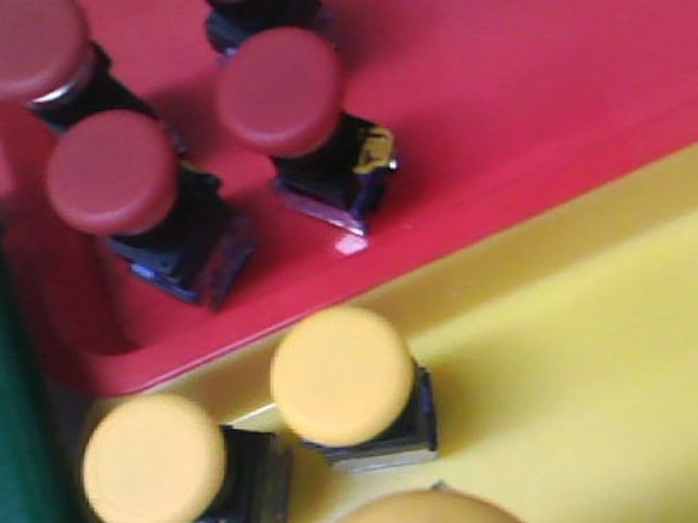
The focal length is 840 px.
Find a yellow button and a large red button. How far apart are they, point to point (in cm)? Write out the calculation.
Yellow button: at (154, 455), depth ≈ 22.2 cm
Large red button: at (279, 88), depth ≈ 24.1 cm
Offset in the image plane ≈ 10.8 cm
Depth offset = 24.1 − 22.2 = 1.9 cm
Total distance = √(offset in the image plane² + depth offset²) = √(10.8² + 1.9²) = 11.0 cm
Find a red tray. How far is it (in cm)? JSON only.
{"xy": [524, 101], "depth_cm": 31.3}
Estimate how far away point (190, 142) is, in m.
0.33
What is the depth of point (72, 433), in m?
0.28
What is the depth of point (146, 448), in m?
0.22
